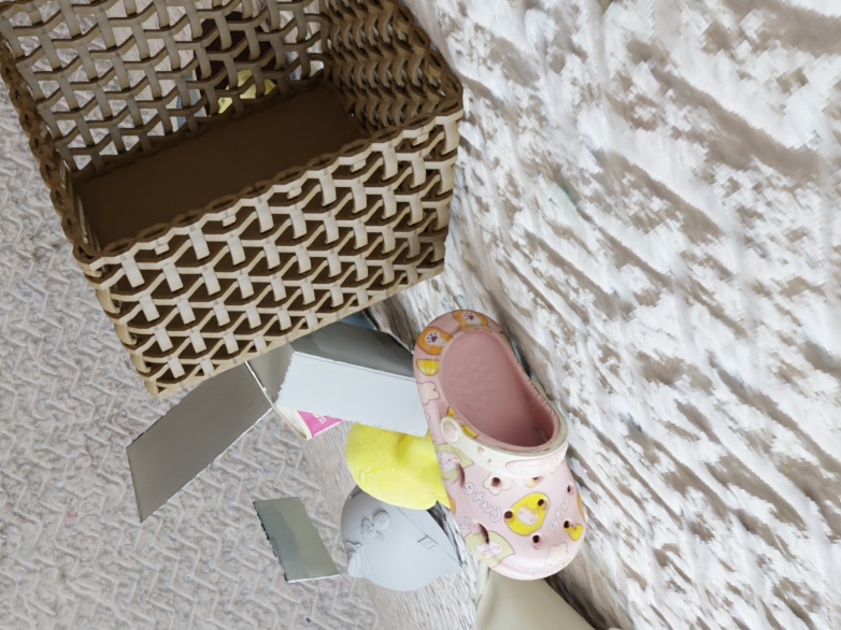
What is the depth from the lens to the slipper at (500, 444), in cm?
67.8
